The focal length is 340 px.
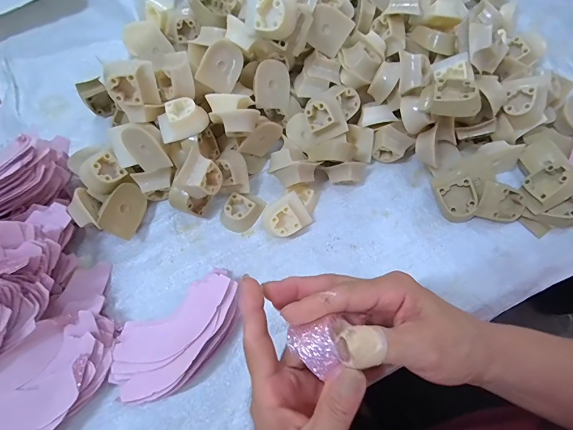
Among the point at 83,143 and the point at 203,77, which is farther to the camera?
the point at 83,143

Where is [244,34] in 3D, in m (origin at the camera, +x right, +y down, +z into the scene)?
(-0.042, -0.181, 0.337)

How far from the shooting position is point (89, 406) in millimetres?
314

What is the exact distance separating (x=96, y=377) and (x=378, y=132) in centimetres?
37.1

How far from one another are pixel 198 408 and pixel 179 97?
30.0cm

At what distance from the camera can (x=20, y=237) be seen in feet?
0.977

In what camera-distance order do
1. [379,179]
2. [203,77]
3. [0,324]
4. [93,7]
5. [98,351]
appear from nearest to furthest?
[0,324] → [98,351] → [203,77] → [379,179] → [93,7]

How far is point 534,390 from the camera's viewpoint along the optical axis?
0.229 m

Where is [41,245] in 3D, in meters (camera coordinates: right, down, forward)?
(-0.219, 0.027, 0.302)

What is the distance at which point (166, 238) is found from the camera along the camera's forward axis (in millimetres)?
378

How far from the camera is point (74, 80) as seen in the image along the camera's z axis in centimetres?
45.5

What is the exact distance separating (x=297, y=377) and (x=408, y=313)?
8.6cm

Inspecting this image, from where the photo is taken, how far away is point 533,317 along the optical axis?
3.274ft

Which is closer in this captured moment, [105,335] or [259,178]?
[105,335]

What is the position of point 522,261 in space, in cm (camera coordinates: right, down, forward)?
(25.2, 4.9, 36.0)

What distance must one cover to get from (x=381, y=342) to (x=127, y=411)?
25.5cm

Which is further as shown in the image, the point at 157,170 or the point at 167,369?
the point at 157,170

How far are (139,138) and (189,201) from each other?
0.252 feet

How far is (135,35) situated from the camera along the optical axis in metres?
0.437

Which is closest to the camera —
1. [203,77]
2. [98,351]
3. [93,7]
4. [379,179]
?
[98,351]

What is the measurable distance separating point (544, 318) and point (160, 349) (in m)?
1.117

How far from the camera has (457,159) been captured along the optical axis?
1.268ft

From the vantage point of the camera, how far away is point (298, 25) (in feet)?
1.059
